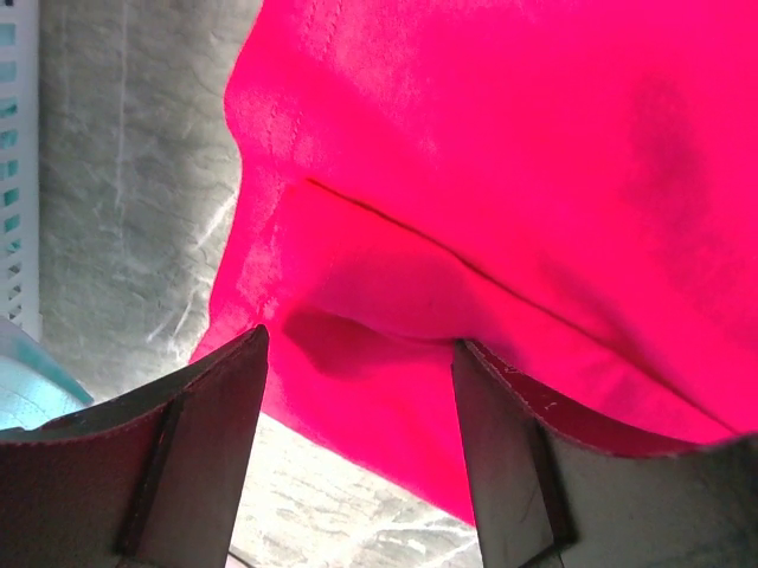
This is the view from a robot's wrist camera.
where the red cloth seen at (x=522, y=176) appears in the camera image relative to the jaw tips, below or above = above
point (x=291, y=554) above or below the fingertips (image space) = below
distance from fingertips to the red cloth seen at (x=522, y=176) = 7.0 centimeters
